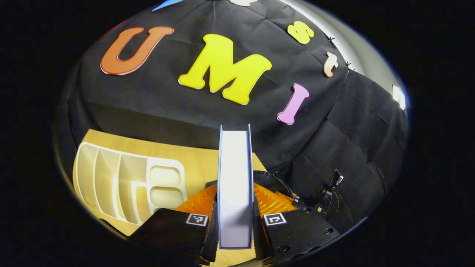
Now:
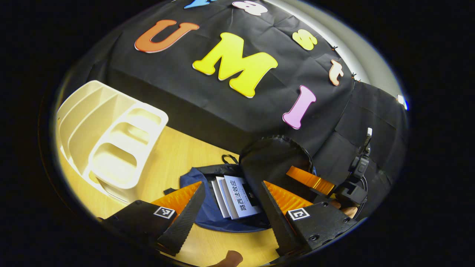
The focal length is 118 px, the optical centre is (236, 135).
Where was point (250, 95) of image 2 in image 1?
[244, 102]
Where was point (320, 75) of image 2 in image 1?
[314, 68]
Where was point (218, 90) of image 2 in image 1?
[211, 102]
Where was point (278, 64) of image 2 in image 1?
[272, 65]
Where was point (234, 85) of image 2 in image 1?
[228, 95]
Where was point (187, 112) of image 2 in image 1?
[186, 130]
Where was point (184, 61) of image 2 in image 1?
[167, 77]
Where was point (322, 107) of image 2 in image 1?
[315, 100]
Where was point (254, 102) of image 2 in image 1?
[248, 106]
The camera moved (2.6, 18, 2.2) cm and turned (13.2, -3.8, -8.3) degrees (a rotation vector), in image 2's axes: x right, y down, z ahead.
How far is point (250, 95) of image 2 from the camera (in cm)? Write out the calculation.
Match in image 1: (244, 102)
Lens distortion: too large to triangulate
Depth by eye ≈ 55.3 cm
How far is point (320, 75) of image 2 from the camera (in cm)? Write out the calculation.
Match in image 1: (314, 68)
Lens distortion: too large to triangulate
Depth by eye ≈ 50.4 cm
